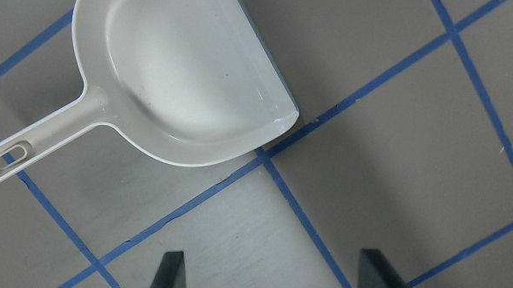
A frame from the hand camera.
Compute the x-y correction (end-effector frame, no approach) needed to point the gripper at the dustpan located at [176, 70]. A rough figure will do. 9 centimeters to the left and 8 centimeters up should do it.
Forward gap along the tool axis between gripper tips and the dustpan located at [176, 70]? A rough figure will do. Looks like 28 centimeters.
